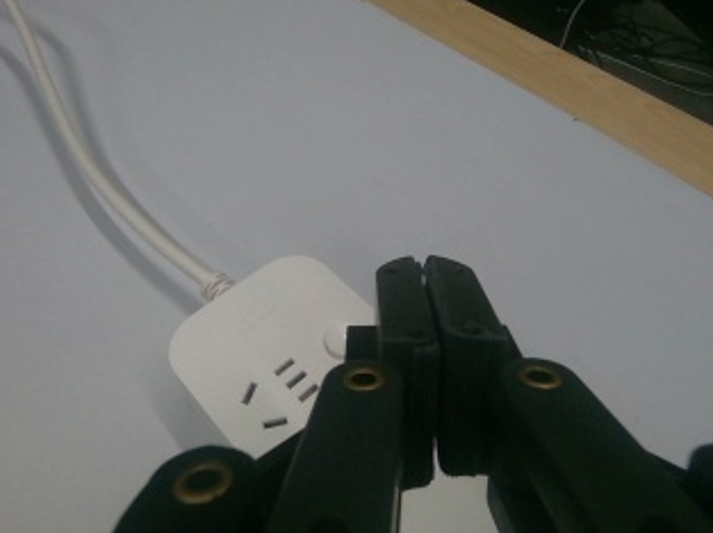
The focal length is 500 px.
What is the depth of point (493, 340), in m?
0.07
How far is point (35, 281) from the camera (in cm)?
22.2
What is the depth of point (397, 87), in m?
0.32
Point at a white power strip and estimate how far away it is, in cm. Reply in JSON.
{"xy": [258, 347], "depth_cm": 17.3}
